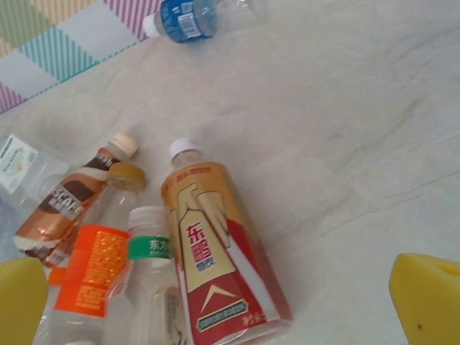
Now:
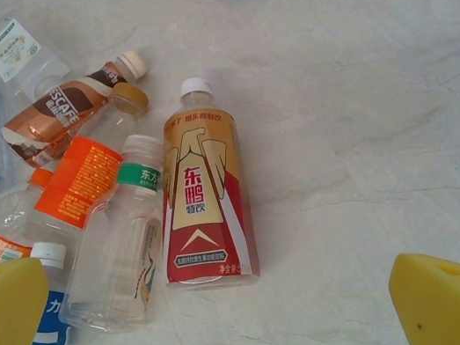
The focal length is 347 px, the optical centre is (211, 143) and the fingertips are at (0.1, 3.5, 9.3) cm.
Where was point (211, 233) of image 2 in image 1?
[227, 286]
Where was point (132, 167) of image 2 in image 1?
[140, 241]
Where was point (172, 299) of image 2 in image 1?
out of view
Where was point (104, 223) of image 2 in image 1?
[126, 306]
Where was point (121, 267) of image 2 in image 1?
out of view
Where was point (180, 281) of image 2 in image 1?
out of view
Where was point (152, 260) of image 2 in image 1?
[181, 332]
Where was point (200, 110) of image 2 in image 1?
[188, 167]
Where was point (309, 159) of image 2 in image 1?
[309, 185]
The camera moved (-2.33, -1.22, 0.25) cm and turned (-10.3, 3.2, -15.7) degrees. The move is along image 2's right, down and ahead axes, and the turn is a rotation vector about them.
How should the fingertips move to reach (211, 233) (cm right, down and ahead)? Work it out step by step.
Same point in image 1: (227, 286)
Lens distortion: small
Without the rotation = (227, 286) rotated by (10.3, -3.2, 15.7) degrees = (178, 215)
Parallax in x = 178 − 211 = -33 px
Pixels from centre = 178 − 211 = -33 px
Depth = (focal length × move right − pixels from centre × move ahead) ÷ parallax = (347 × (-2.33) − (-33) × 0.25) ÷ (-33) = (-808.51 − (-8.25)) ÷ (-33) = -800.26 ÷ (-33) = 24.3 cm
Right of the camera = (x − centre x) × depth ÷ focal length = (211 − 211) × 24.3 ÷ 347 = 0.0 cm
Down from the camera = (y − centre y) × depth ÷ focal length = (233 − 143) × 24.3 ÷ 347 = 6.3 cm
Offset = (right, down, depth) − fingertips = (0.0, 6.3, 24.3) − (0.1, 3.5, 9.3) = (-0.1, 2.8, 15.0) cm
If I closed now, would that point be between the fingertips? no
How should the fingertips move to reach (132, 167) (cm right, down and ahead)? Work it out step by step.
Same point in image 1: (140, 241)
Lens distortion: small
Without the rotation = (140, 241) rotated by (10.3, -3.2, 15.7) degrees = (107, 153)
Parallax in x = 107 − 132 = -25 px
Pixels from centre = 107 − 211 = -104 px
Depth = (focal length × move right − pixels from centre × move ahead) ÷ parallax = (347 × (-2.33) − (-104) × 0.25) ÷ (-25) = (-808.51 − (-26)) ÷ (-25) = -782.51 ÷ (-25) = 31.3 cm
Right of the camera = (x − centre x) × depth ÷ focal length = (132 − 211) × 31.3 ÷ 347 = -7.1 cm
Down from the camera = (y − centre y) × depth ÷ focal length = (167 − 143) × 31.3 ÷ 347 = 2.2 cm
Offset = (right, down, depth) − fingertips = (-7.1, 2.2, 31.3) − (0.1, 3.5, 9.3) = (-7.2, -1.3, 22.0) cm
If I closed now, would that point be between the fingertips? no
